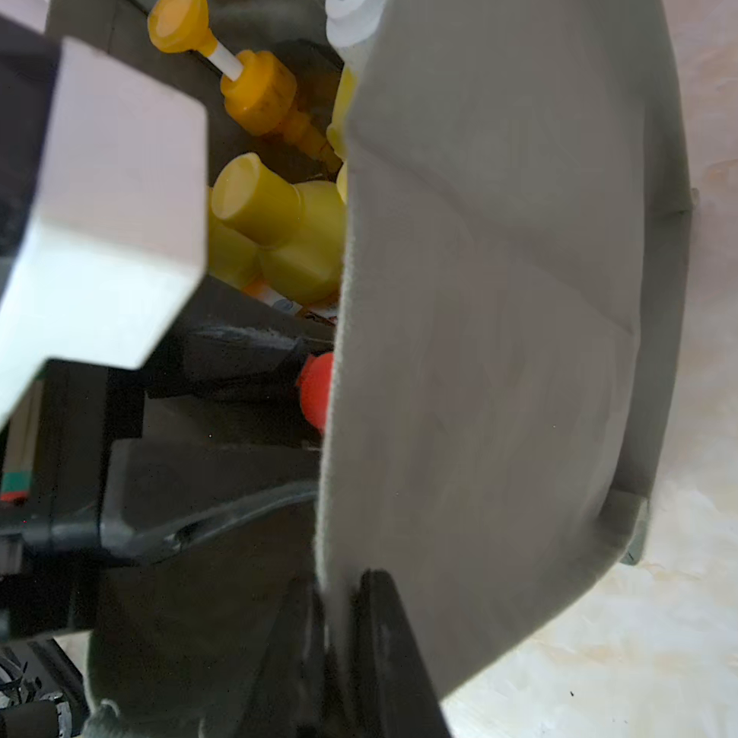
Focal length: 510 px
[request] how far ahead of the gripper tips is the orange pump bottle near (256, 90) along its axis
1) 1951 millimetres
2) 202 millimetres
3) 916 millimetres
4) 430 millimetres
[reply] 2
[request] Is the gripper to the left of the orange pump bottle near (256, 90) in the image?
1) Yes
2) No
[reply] 2
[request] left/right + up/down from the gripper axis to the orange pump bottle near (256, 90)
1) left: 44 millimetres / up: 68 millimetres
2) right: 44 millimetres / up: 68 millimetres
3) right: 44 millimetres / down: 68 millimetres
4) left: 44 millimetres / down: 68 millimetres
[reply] 1
